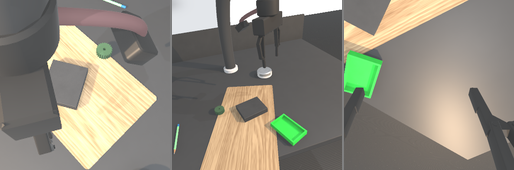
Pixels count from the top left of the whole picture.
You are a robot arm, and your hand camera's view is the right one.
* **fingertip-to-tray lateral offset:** Left 13.6 cm.
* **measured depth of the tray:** 38.3 cm.
